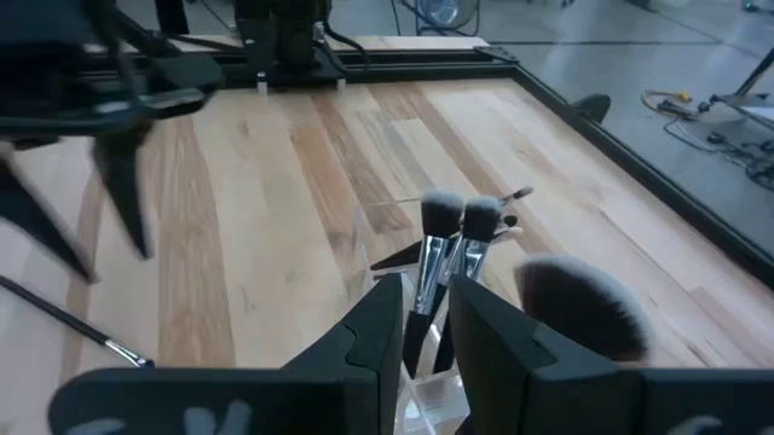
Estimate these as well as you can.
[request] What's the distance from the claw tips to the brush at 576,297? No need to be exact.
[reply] 10 centimeters
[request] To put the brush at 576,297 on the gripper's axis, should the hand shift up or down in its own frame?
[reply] down
